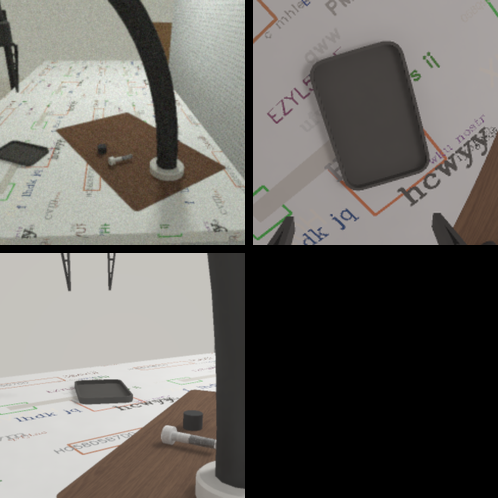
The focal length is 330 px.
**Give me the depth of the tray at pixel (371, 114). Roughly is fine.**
33 centimeters

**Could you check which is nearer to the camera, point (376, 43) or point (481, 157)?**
Point (376, 43)

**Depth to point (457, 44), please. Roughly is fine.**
32 centimeters

